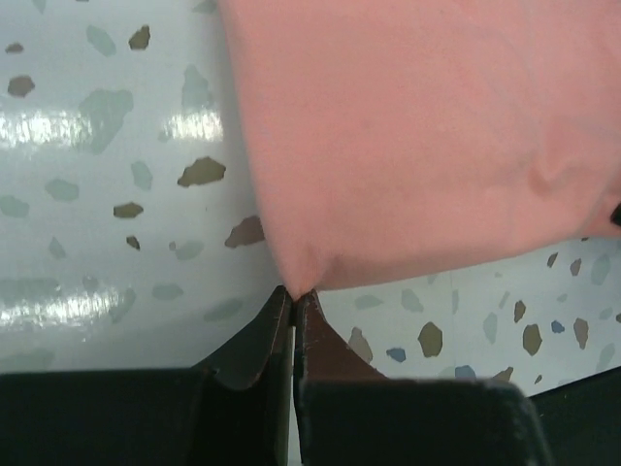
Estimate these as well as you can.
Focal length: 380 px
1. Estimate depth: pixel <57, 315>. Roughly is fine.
Estimated at 14 centimetres.
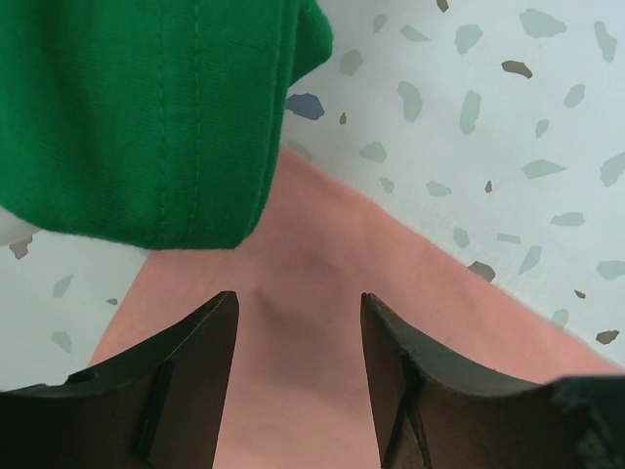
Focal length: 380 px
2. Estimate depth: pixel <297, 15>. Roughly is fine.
Estimated at 7 centimetres.
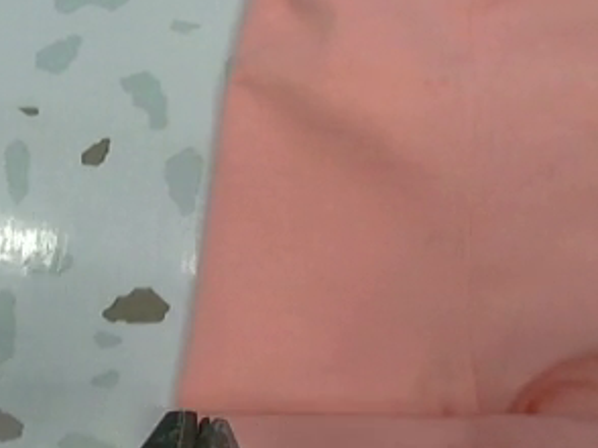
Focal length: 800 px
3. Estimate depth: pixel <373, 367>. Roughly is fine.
Estimated at 23 centimetres.
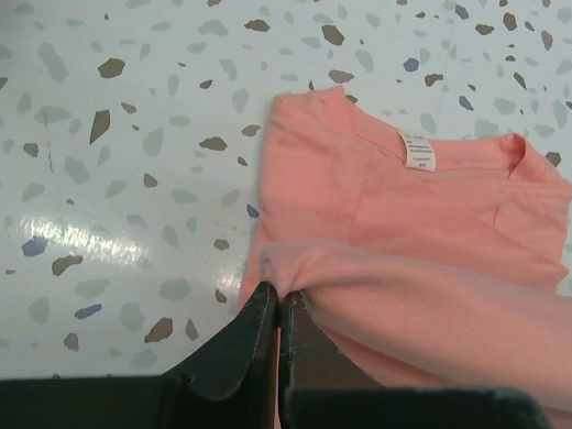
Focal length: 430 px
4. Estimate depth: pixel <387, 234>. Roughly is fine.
Estimated at 31 centimetres.
